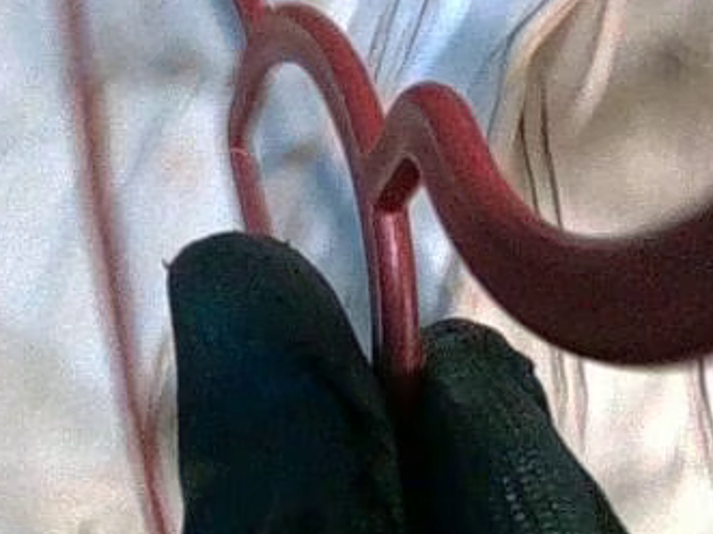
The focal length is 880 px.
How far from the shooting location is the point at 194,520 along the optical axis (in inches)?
2.56

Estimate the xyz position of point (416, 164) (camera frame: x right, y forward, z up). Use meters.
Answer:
(0.005, 0.083, 0.009)

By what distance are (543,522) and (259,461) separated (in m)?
0.02

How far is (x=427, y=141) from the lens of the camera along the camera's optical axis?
0.08m

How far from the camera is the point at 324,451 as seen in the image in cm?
6.4

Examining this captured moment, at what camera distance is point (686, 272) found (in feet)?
0.22

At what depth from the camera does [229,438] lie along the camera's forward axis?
0.07 m

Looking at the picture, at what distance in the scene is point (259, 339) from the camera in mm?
74

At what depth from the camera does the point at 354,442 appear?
0.07m

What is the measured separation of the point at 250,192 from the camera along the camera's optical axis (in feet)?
0.52

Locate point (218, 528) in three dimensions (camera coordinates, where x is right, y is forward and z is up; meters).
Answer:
(-0.010, 0.063, -0.019)

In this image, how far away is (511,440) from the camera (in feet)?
0.23

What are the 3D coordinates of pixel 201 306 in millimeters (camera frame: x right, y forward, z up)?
(-14, 79, -4)
